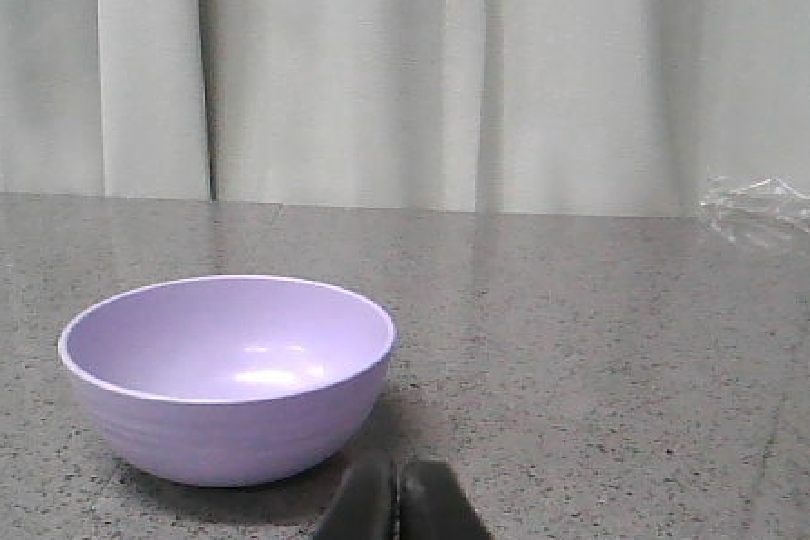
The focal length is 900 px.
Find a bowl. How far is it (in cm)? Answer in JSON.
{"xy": [214, 379], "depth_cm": 41.2}
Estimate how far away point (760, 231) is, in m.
0.756
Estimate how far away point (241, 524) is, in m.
0.339
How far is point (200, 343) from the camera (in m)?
0.415
